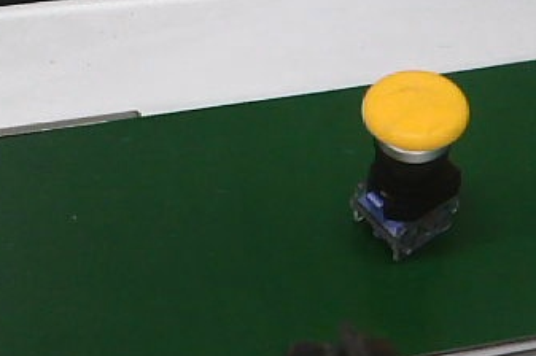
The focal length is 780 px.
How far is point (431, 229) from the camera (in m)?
0.321
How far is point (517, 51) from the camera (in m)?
0.500
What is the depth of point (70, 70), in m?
0.491
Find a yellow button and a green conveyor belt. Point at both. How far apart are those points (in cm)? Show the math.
Yellow button: pixel (415, 110), depth ≈ 27.0 cm
Green conveyor belt: pixel (153, 256), depth ≈ 32.9 cm
Gap in the image plane ≈ 11.8 cm
Depth gap = 32.9 − 27.0 = 5.9 cm
Distance = √(gap in the image plane² + depth gap²) = √(11.8² + 5.9²) = 13.2 cm
